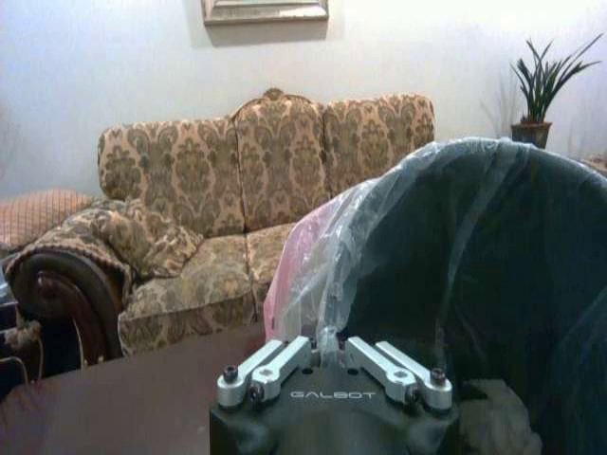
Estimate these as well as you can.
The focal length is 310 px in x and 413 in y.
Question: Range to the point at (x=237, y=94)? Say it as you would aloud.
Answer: Two hundred one centimetres

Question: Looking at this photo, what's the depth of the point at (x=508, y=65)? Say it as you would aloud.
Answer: Two hundred forty-two centimetres

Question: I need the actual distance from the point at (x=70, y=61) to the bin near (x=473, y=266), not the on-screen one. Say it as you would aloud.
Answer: Two hundred twenty-four centimetres

